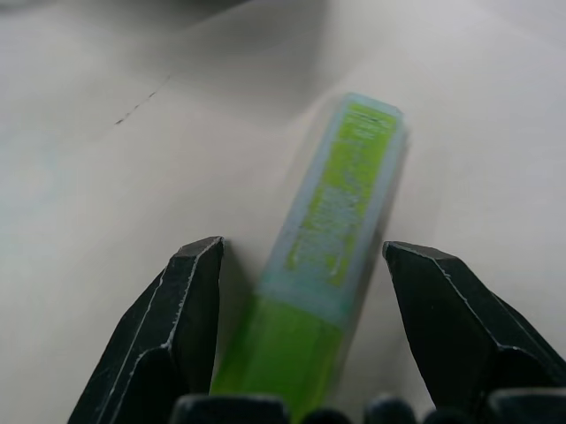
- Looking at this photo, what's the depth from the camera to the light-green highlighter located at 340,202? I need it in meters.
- 0.110 meters
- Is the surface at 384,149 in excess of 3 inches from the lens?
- Yes
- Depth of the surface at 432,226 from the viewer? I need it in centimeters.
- 12.4 centimeters
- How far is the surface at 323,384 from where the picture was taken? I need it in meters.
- 0.089 meters
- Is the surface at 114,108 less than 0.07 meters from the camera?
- No
